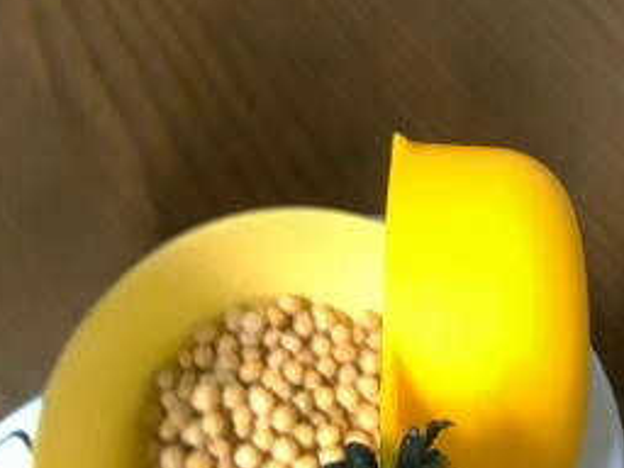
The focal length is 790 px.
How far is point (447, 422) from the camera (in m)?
0.10
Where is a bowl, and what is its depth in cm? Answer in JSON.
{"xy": [262, 254], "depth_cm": 21.8}
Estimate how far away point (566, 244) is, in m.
0.11
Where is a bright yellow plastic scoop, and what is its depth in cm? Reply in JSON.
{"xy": [483, 247], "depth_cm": 11.0}
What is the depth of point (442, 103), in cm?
32.0
